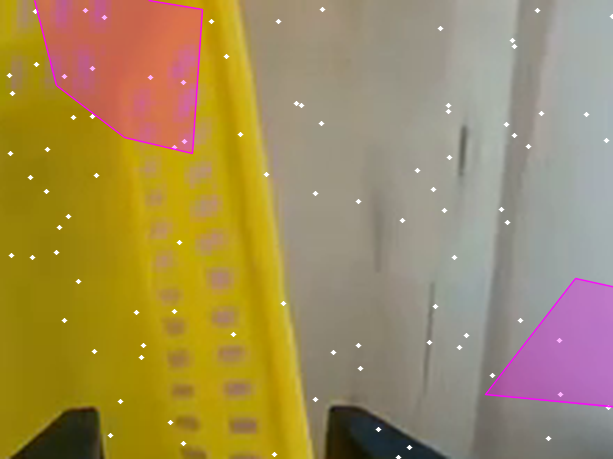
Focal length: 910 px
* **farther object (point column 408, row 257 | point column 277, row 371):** point column 408, row 257
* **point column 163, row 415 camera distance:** 0.203 m
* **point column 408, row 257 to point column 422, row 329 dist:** 0.019 m
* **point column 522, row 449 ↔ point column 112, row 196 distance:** 0.125 m
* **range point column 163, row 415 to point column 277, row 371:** 0.055 m
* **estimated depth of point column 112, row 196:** 0.210 m
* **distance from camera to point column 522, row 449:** 0.245 m
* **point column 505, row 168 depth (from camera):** 0.260 m
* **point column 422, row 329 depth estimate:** 0.240 m
